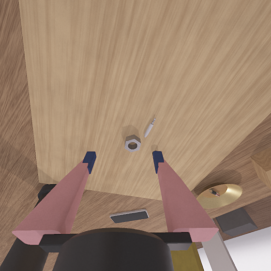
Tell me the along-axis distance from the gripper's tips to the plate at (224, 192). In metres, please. The plate at (224, 192): 0.128 m.
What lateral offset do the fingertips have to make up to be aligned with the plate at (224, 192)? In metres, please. It's 0.313 m to the right.
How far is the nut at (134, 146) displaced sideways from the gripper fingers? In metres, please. 0.012 m to the right to line up with the nut at (134, 146).
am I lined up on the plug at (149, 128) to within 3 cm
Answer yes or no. No
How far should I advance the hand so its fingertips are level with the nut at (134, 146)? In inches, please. 4.2 in.
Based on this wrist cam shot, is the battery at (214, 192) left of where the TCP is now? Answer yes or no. No
